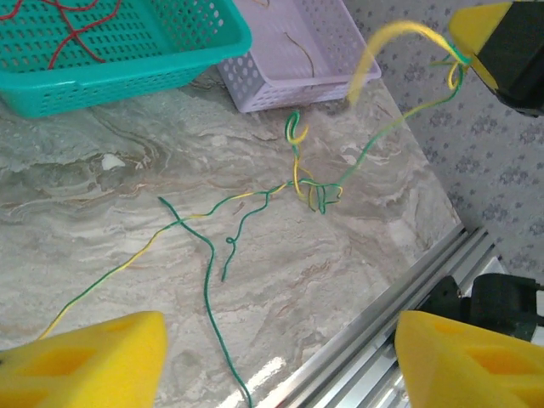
Give me the depth of pixel (399, 124). No need to be exact. Tell me briefly.
The camera sees pixel (399, 124) at a depth of 68 centimeters.

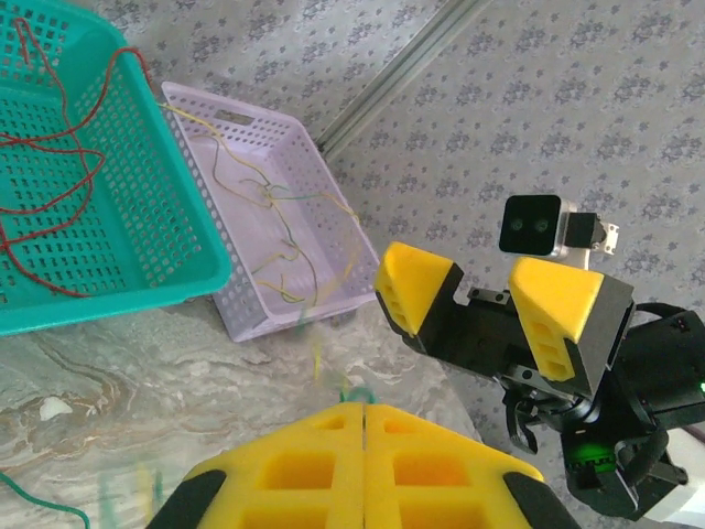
Give me the depth of pixel (367, 450). No need to be exact. Tell me briefly.
The camera sees pixel (367, 450) at a depth of 7 centimeters.

